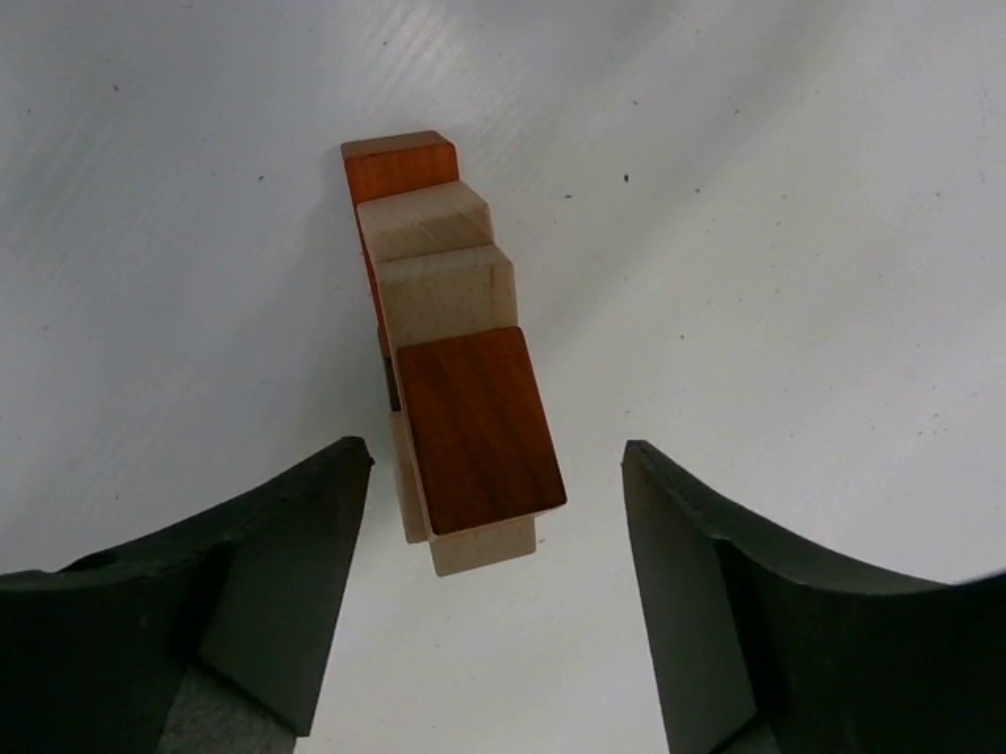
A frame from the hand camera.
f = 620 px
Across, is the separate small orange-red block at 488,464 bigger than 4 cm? No.
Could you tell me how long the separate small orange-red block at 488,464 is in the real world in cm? Approximately 4.1 cm.
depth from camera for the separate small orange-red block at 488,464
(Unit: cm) Approximately 13.1 cm.
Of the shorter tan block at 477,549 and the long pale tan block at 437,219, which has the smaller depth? The long pale tan block.
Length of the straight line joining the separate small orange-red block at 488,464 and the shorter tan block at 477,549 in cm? Approximately 5.0 cm.
